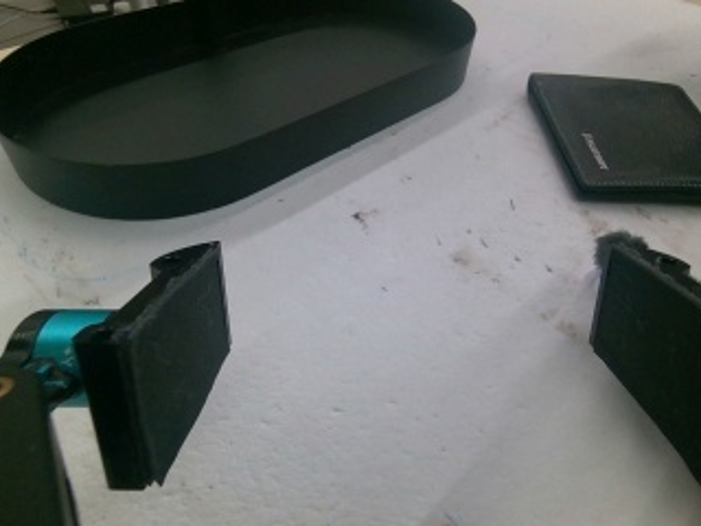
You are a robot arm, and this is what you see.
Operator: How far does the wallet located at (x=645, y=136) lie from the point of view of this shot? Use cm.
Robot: ~26.9 cm.
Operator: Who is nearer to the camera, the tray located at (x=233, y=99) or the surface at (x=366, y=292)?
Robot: The surface at (x=366, y=292).
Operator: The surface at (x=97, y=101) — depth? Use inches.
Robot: ~10.9 in.
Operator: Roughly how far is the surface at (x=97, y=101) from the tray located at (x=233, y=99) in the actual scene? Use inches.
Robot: ~3.0 in.
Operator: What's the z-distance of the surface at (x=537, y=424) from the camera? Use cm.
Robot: ~15.5 cm.
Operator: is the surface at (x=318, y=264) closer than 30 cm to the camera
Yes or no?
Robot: Yes.
